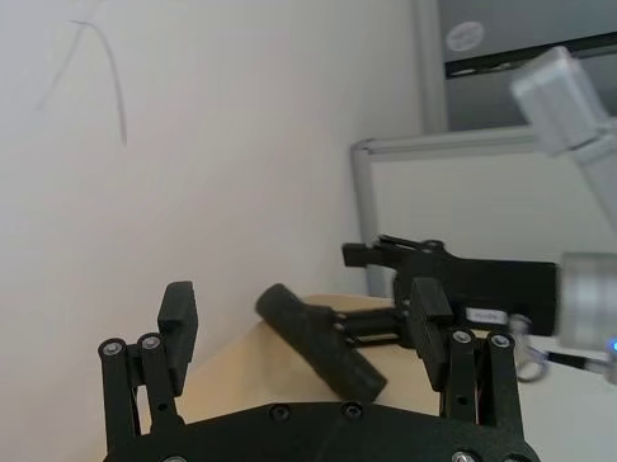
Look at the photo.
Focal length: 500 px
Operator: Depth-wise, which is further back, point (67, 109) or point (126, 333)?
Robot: Point (126, 333)
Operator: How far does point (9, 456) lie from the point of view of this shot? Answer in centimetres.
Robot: Approximately 37.0 cm
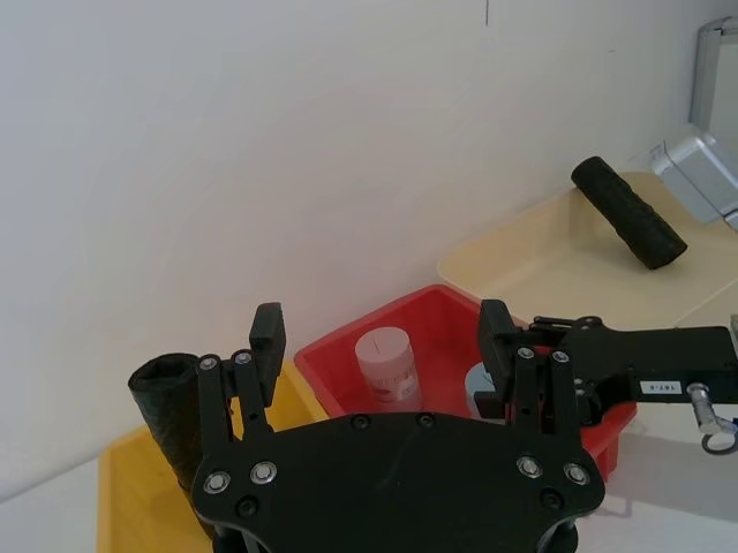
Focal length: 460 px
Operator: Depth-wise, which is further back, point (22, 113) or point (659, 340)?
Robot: Point (22, 113)
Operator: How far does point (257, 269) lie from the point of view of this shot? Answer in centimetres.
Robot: Approximately 47.6 cm
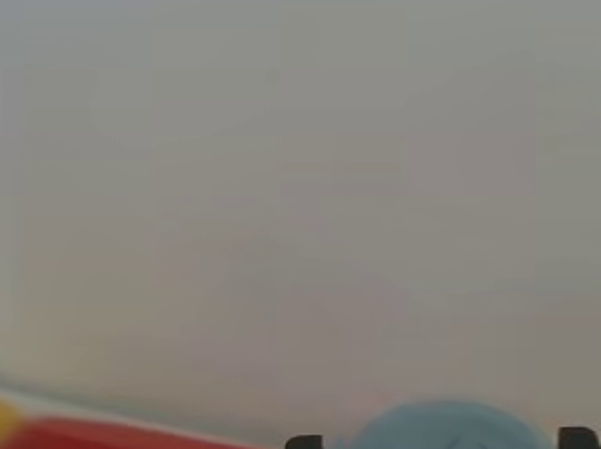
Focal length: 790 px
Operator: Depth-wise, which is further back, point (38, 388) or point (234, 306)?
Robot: Point (38, 388)
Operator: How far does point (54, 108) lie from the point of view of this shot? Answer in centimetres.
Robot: Approximately 41.9 cm
